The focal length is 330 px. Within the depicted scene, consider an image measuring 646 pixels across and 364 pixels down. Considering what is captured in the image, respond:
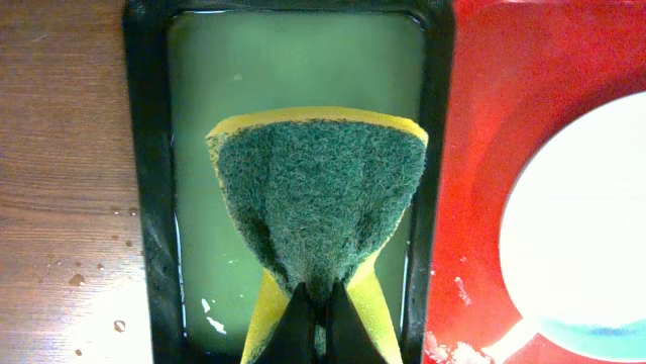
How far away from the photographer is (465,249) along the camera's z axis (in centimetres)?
24.0

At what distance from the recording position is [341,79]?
0.220 metres

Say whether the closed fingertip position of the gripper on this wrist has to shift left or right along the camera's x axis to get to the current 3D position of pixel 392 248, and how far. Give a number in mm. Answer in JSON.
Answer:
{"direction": "right", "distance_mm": 51}

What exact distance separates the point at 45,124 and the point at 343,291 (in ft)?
0.896

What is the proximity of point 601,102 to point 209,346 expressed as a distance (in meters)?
0.339

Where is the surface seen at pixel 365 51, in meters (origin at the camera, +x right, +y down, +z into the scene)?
(0.027, -0.086, 0.215)

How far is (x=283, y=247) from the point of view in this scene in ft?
0.301

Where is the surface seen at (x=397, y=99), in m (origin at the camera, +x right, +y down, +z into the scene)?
(0.049, -0.056, 0.221)

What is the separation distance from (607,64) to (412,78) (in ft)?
0.413

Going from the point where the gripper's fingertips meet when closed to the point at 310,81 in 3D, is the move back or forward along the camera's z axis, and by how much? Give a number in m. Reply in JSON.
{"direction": "forward", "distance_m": 0.126}

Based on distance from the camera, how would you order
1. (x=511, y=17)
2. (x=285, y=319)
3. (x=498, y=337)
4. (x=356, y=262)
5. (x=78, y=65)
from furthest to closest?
(x=498, y=337), (x=78, y=65), (x=511, y=17), (x=356, y=262), (x=285, y=319)

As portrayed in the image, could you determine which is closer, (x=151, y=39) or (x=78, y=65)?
(x=151, y=39)

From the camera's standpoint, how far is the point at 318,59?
0.218 metres

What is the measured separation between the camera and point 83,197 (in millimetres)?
252

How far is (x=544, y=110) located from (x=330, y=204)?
20.3 centimetres

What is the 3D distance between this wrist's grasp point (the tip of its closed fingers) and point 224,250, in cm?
17.3

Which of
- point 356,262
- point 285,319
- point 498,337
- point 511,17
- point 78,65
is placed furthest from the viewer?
point 498,337

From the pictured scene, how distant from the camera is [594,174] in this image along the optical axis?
22.2 cm

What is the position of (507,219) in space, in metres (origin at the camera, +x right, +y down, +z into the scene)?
(0.130, 0.026, 0.232)

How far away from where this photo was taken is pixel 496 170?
22.8 cm

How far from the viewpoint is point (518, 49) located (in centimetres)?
21.2

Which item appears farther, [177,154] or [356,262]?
[177,154]

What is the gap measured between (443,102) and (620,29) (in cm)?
13.0

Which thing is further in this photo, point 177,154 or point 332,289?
point 177,154

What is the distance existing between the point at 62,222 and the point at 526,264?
357 mm

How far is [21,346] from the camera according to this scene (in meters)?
0.282

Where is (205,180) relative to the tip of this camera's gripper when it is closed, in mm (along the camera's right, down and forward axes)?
(-86, -35, 144)
